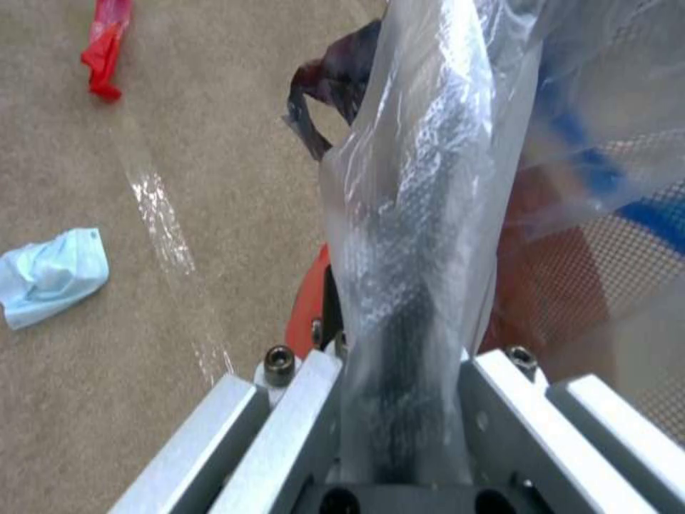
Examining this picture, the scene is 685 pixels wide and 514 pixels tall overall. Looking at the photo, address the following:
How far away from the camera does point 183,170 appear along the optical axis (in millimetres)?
562

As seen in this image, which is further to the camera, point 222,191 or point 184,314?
point 222,191

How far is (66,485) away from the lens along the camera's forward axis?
0.383 m

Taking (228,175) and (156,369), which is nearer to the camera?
(156,369)

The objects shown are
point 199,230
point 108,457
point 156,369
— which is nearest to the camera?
point 108,457

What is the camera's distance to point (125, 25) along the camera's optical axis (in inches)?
24.40

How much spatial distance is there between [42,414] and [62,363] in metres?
0.046

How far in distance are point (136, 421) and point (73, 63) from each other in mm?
477

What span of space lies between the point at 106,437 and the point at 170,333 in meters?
0.113

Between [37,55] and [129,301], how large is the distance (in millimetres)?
385

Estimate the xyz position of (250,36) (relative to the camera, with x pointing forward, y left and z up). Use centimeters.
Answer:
(71.4, 18.8, 34.0)

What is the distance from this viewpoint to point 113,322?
0.455m

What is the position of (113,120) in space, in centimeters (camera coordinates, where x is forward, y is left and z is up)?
(56.5, 37.3, 16.8)

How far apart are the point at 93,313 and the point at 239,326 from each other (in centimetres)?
18.6

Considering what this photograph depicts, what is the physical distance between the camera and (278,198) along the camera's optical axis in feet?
1.926

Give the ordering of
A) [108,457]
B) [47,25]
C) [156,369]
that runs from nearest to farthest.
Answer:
[108,457] → [156,369] → [47,25]

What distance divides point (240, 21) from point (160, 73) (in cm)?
19.4

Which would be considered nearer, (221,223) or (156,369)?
(156,369)

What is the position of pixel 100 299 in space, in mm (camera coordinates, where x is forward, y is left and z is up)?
(462, 321, -43)

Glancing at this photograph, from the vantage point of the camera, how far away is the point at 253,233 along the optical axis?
1.810 ft

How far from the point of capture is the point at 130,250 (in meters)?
0.495

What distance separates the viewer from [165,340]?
46.3cm

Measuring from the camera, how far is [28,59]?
56.9 cm
